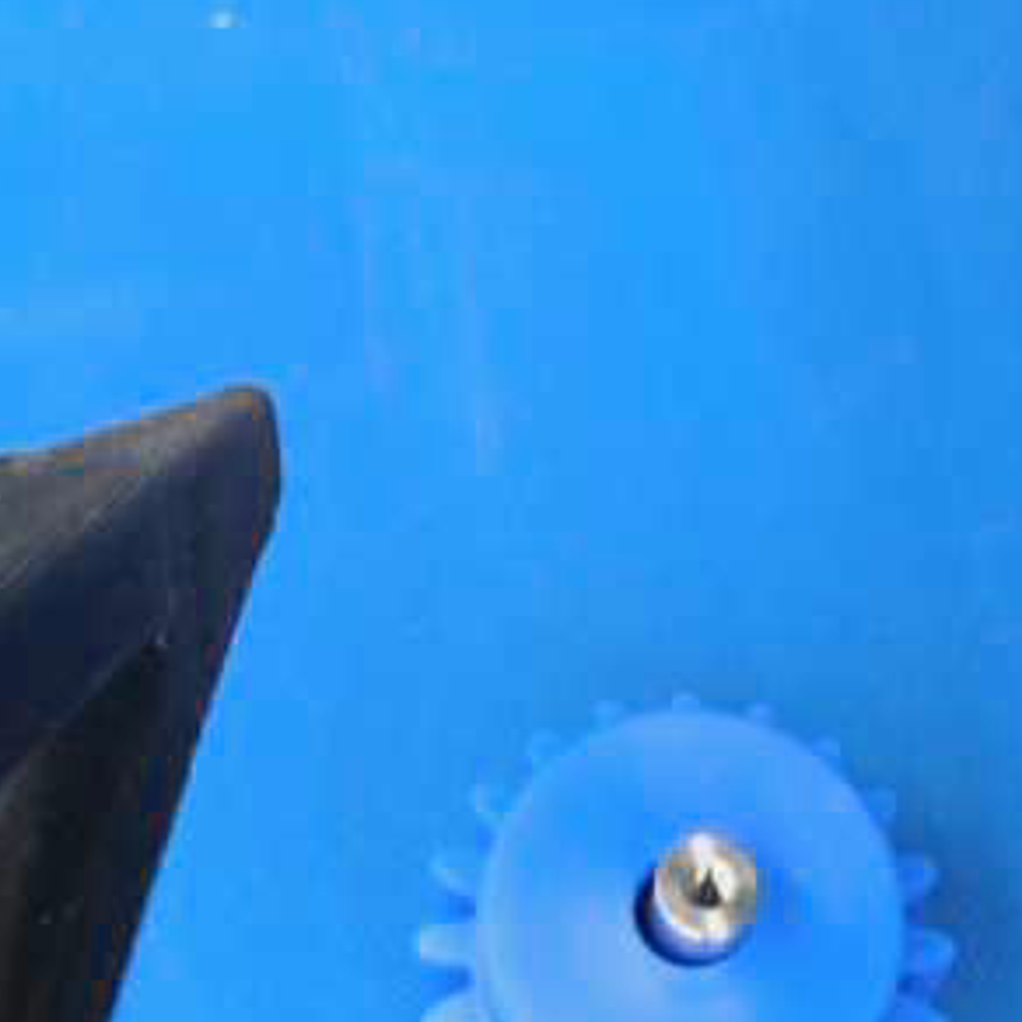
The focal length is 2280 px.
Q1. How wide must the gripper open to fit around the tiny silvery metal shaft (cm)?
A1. 1 centimetre

